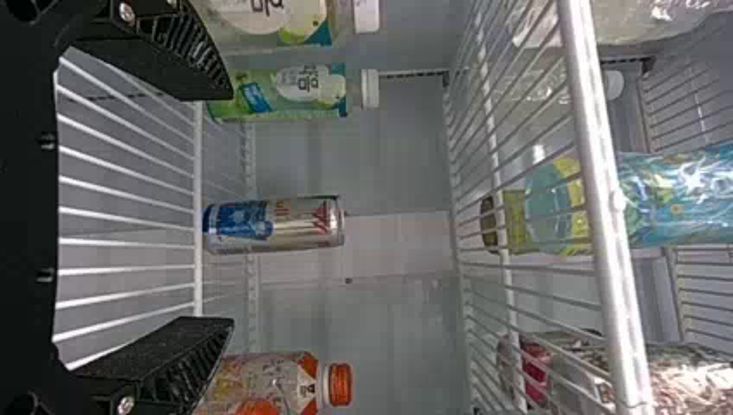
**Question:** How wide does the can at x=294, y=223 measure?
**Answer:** about 5.0 centimetres

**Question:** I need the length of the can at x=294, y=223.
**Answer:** about 13.1 centimetres

